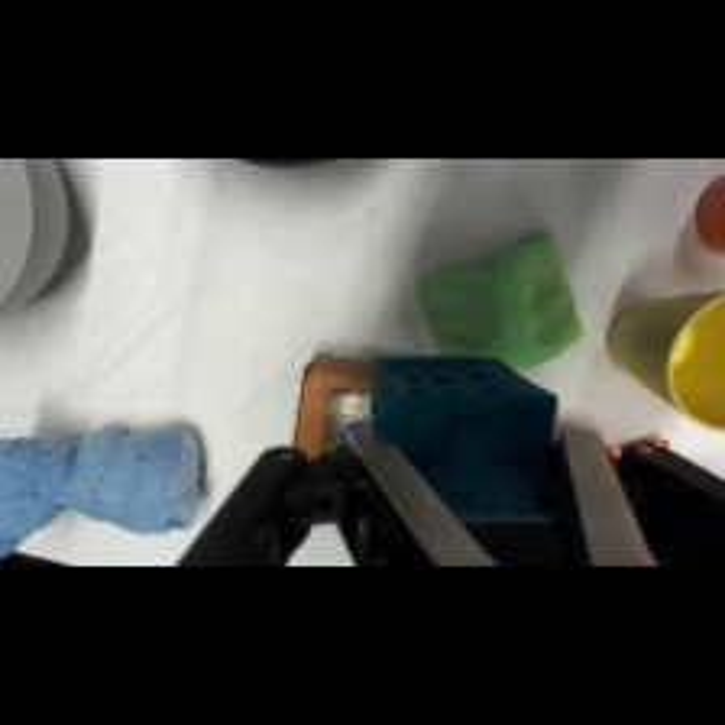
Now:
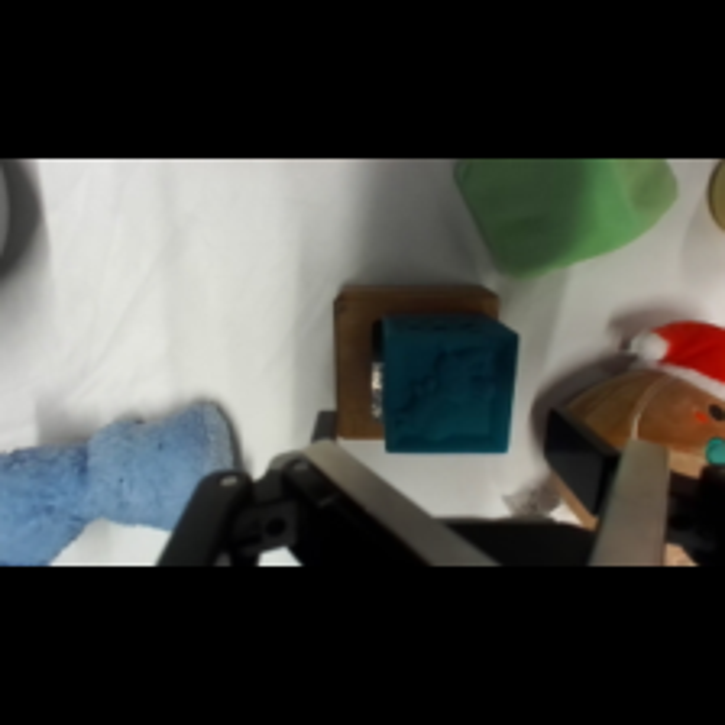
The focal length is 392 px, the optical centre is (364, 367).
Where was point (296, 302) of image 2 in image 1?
[277, 359]
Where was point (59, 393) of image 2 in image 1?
[64, 395]
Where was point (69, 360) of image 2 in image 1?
[80, 370]
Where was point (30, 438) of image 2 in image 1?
[28, 429]
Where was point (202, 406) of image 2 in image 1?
[182, 428]
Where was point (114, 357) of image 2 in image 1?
[118, 374]
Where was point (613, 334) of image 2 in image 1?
hidden
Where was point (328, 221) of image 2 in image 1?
[314, 302]
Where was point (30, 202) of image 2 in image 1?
[83, 242]
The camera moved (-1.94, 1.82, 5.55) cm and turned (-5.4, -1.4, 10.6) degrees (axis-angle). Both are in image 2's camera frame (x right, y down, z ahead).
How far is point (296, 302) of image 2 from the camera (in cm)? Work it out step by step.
In image 1: (277, 359)
Lens distortion: small
Corrected for the turn = (277, 359) rotated by (5.4, 1.4, -10.6) degrees = (283, 338)
Shift in y = 338 - 302 = 36 px
Pixels from centre = 338 - 367 = -29 px
Depth = (focal length * move down - pixels from centre * move ahead) / shift = (392 * 1.82 - (-29) * 5.55) / 36 = (713.44 - (-160.95)) / 36 = 874.39 / 36 = 24.3 cm
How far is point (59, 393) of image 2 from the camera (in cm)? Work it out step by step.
In image 1: (64, 395)
Lens distortion: small
Corrected for the turn = (64, 395) rotated by (5.4, 1.4, -10.6) degrees = (88, 410)
Shift in x = 88 - 59 = 29 px
Pixels from centre = 88 - 364 = -276 px
Depth = (focal length * move right - pixels from centre * move ahead) / shift = (392 * (-1.94) - (-276) * 5.55) / 29 = (-760.48 - (-1531.8)) / 29 = 771.32 / 29 = 26.6 cm
